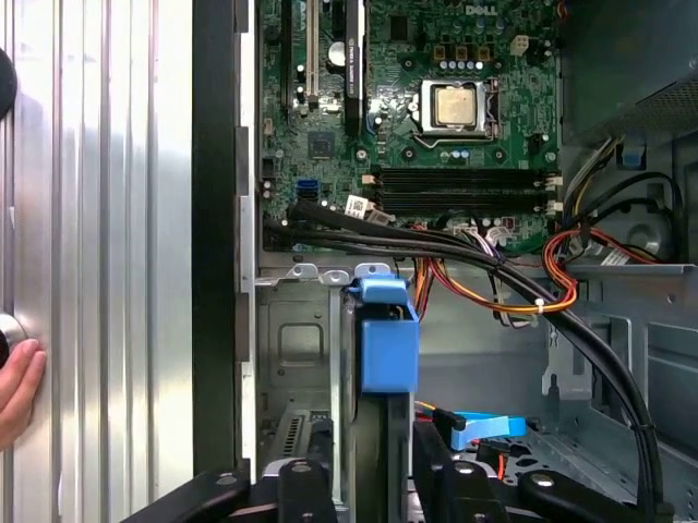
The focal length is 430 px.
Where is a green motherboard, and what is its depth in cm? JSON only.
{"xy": [454, 82], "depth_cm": 35.2}
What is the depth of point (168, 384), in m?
0.362
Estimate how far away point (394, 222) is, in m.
0.348
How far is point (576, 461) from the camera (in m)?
0.300
